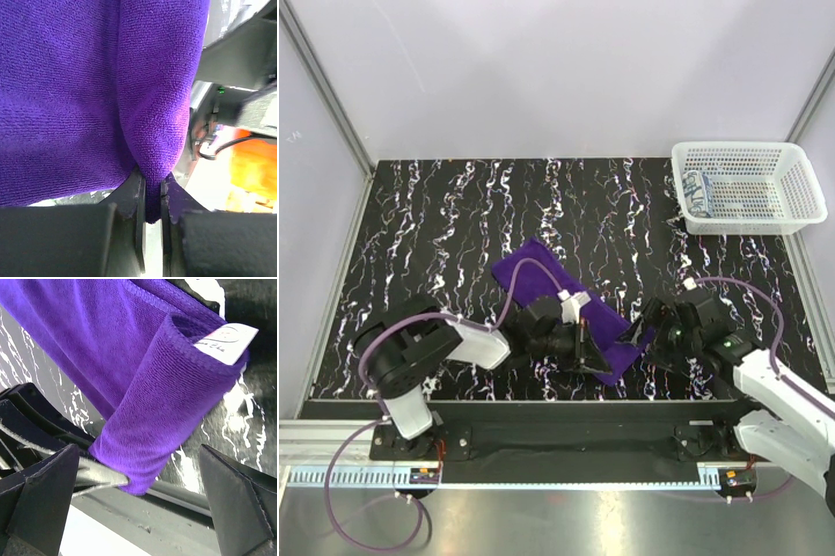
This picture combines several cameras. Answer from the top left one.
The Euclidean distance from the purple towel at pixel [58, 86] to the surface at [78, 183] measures 5.3 centimeters.
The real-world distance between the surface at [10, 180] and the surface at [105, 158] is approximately 5.3 centimeters.
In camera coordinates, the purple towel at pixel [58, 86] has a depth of 11.6 centimeters.
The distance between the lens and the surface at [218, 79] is 17.7 centimeters.
